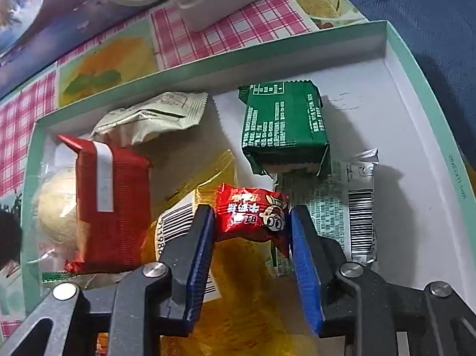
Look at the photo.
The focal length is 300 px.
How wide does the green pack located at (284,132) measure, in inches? 1.5 inches, roughly.
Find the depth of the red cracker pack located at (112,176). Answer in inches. Depth: 5.6 inches.
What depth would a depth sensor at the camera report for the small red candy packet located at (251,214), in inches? 4.5 inches, roughly.
